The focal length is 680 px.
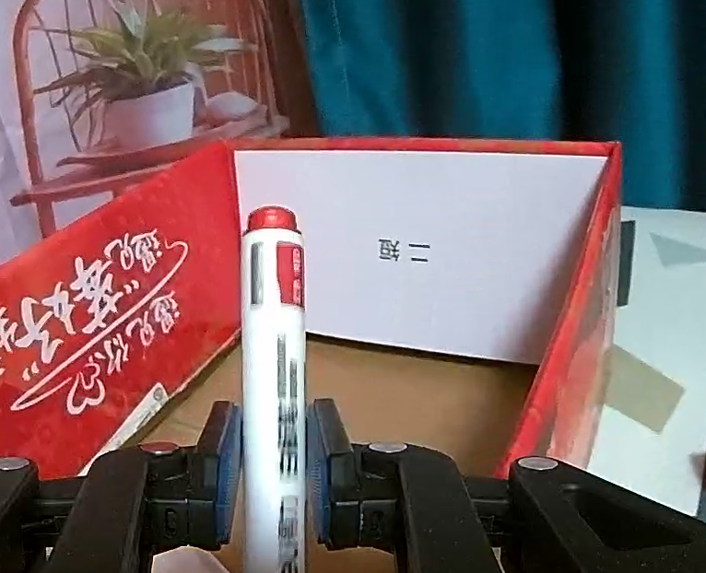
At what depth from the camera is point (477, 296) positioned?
0.377m

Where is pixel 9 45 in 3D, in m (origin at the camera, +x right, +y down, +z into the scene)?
(-0.529, -0.376, 0.935)

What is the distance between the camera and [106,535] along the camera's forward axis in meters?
0.070

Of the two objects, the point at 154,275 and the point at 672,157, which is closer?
the point at 154,275

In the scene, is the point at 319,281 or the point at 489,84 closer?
the point at 319,281

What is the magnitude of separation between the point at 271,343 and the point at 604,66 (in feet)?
1.810

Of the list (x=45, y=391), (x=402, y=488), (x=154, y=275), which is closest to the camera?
(x=402, y=488)

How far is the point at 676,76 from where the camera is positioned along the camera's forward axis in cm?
57.4

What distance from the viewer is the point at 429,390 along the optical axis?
381mm

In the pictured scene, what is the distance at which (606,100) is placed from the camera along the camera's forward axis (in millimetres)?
583

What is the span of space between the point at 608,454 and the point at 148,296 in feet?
0.841

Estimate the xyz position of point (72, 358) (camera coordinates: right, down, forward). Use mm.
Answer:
(-137, 37, 319)

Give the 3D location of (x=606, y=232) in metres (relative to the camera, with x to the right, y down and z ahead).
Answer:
(0.099, -0.020, 0.254)

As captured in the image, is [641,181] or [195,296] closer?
[195,296]

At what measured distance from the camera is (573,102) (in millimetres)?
608

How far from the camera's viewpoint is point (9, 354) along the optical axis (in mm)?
284

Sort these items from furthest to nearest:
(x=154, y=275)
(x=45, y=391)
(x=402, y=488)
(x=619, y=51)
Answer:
(x=619, y=51), (x=154, y=275), (x=45, y=391), (x=402, y=488)

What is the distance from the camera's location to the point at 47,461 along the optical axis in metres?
0.305

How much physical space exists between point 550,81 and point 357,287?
0.311m

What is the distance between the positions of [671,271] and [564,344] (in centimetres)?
33.8

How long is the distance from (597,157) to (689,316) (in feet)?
0.531

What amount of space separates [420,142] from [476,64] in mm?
257

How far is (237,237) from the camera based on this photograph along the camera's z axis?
17.00 inches
